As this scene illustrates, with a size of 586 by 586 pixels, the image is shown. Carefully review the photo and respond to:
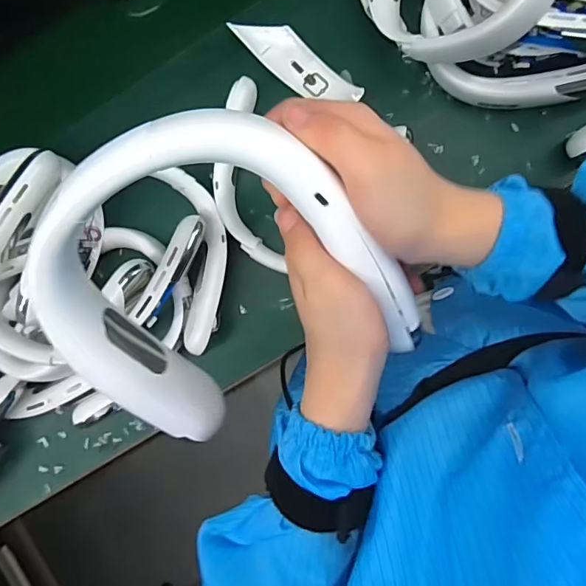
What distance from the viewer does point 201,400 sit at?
0.34 metres

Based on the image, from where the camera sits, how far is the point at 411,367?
1.231 ft

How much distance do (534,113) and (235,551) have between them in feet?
1.74

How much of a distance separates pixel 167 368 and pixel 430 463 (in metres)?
0.17

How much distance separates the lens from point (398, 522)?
266 millimetres

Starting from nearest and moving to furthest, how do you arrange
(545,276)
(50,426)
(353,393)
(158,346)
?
1. (545,276)
2. (353,393)
3. (158,346)
4. (50,426)

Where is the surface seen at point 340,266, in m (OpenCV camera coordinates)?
(0.025, -0.016, 0.254)

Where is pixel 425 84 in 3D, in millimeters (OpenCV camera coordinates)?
(158, -251, 546)

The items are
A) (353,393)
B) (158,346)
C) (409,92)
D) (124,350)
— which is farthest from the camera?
(409,92)

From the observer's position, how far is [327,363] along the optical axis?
0.877 ft

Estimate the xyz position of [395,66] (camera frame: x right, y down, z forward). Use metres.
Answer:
(0.126, -0.280, 0.556)

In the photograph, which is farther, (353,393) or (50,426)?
(50,426)

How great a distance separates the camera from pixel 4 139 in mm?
657

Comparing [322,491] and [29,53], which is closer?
[322,491]

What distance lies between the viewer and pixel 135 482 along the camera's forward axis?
5.155 ft

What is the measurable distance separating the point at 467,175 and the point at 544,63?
14.1 cm

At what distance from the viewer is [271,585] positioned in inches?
10.90

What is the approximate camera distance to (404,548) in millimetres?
260

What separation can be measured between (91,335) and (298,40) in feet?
1.45

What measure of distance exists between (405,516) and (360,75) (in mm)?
482

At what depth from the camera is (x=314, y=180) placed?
0.23 meters

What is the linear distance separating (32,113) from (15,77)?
5.3cm

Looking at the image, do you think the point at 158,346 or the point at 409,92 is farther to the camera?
the point at 409,92
